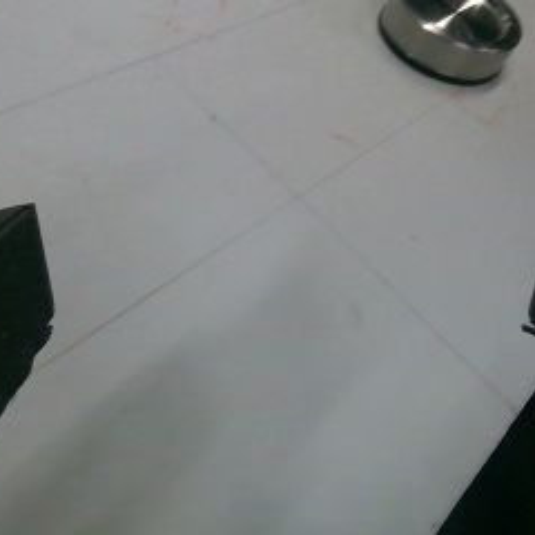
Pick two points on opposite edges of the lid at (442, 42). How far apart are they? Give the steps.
Physical size ~ 6.7 cm
Edge pixels: (386, 42), (518, 42)
Size in the image = 518 - 386 = 132 px
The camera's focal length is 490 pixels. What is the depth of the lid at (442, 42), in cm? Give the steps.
Distance from the camera = focal length * physical size / size in the image = 490 * 6.7 / 132 = 24.9 cm
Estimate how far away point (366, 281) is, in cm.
17.3
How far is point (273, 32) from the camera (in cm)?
23.7
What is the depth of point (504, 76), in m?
0.262
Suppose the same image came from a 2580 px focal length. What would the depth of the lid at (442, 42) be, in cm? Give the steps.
Distance from the camera = focal length * physical size / size in the image = 2580 * 6.7 / 132 = 131.0 cm
